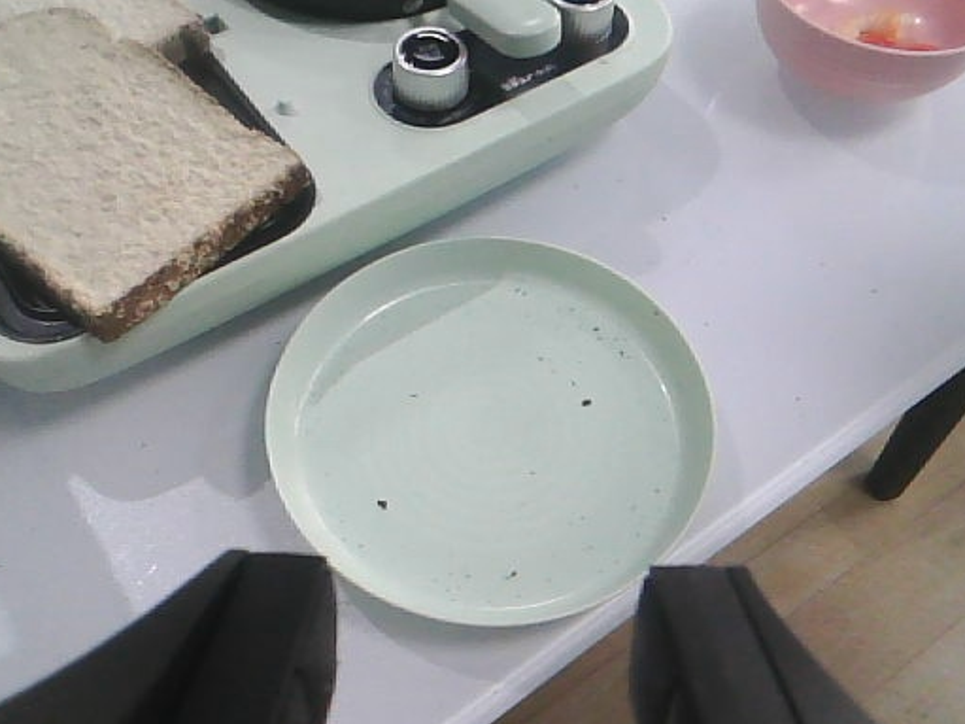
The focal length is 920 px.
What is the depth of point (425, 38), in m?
0.41
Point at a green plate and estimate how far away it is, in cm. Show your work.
Position in the image: (488, 428)
Opposite edges: (267, 431), (712, 431)
Size in pixels = 712 - 267 = 445 px
True size: about 18.4 cm
Depth = focal length * true size / size in pixels = 920 * 18.4 / 445 = 38.0 cm
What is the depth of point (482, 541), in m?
0.37
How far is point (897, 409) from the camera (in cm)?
41.6
